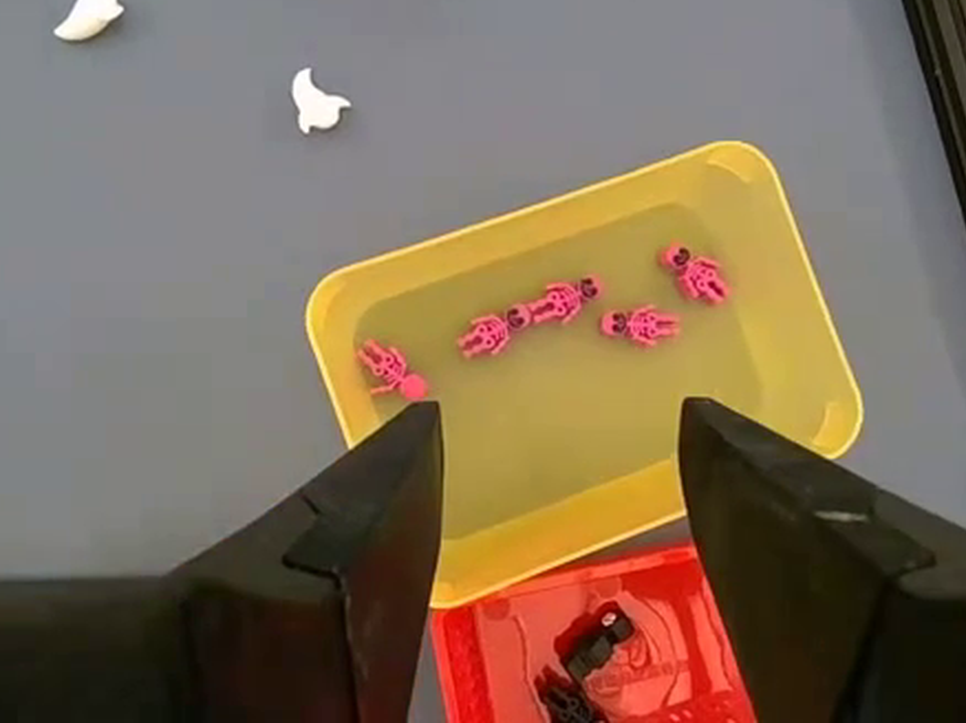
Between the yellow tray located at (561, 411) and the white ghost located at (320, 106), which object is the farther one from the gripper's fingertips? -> the white ghost
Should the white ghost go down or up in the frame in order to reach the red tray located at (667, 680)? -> down
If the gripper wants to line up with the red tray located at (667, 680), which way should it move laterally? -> right
